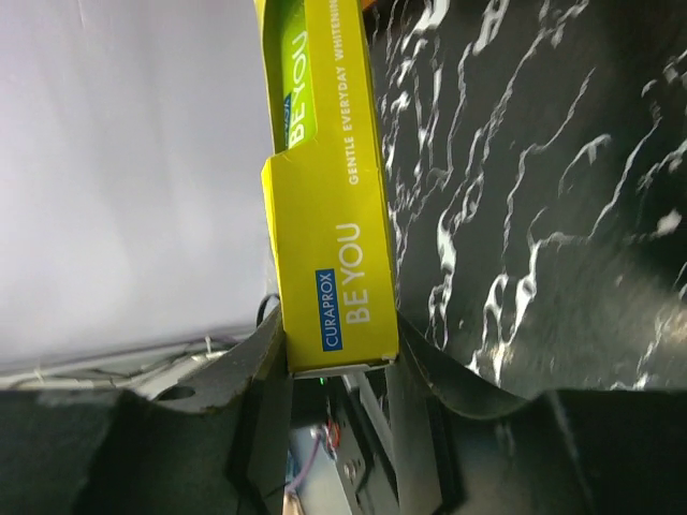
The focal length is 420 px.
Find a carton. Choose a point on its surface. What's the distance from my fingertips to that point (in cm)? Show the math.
Where the fingertips would meet: pixel (342, 317), depth ~ 14.9 cm
Carton: pixel (327, 215), depth ~ 11.8 cm
Forward = object depth - fingertip depth = 11.8 - 14.9 = -3.1 cm
Right of the fingertips ~ -0.4 cm
Down from the fingertips ~ -3.3 cm
Straight-line distance = sqrt(forward**2 + right**2 + down**2) = sqrt((-3.1)**2 + (-0.4)**2 + (-3.3)**2) = 4.5 cm
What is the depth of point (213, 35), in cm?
47.0
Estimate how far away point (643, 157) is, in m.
0.14
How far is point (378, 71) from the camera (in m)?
0.30
